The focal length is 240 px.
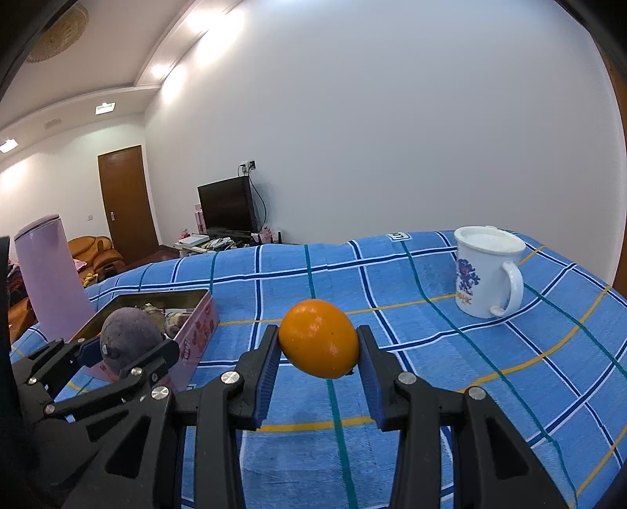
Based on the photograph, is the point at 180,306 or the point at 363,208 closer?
the point at 180,306

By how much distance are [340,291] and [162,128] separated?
3731 millimetres

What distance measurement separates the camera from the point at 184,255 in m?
2.285

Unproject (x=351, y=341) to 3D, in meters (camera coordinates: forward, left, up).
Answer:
(0.103, -0.015, -0.032)

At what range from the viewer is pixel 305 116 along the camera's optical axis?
129.5 cm

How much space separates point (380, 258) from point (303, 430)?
263 mm

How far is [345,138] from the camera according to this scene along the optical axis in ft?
3.984

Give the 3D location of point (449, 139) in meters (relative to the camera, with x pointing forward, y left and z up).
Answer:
(0.889, -0.631, 0.623)

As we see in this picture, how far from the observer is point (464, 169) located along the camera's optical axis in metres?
0.908

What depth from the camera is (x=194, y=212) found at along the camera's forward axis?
2.550m

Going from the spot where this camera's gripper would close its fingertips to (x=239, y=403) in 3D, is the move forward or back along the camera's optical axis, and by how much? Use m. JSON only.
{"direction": "back", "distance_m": 0.063}

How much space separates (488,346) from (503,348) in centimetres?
2.0

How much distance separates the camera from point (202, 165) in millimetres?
2130

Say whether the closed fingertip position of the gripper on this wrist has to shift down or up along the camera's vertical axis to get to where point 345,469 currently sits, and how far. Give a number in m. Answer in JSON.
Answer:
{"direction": "down", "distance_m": 0.100}

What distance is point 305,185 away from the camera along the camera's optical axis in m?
1.502

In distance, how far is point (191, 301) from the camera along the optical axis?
12.54 inches

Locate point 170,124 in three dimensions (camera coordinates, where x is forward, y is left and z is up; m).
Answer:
(2.320, 1.942, 1.942)

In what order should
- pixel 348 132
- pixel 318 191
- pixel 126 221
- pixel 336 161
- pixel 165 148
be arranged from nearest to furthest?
pixel 348 132, pixel 336 161, pixel 318 191, pixel 165 148, pixel 126 221

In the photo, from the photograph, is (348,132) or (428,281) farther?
(348,132)

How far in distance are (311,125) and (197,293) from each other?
4.474 ft

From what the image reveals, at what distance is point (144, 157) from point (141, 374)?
475.1cm

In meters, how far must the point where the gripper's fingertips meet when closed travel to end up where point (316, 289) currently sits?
0.211

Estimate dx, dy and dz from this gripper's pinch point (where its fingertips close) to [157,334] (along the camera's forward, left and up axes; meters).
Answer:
(0.006, 0.110, -0.007)

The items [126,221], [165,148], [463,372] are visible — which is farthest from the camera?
[126,221]

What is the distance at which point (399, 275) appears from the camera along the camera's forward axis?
338 millimetres

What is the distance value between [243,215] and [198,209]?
2.836ft

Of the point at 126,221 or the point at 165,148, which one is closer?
the point at 165,148
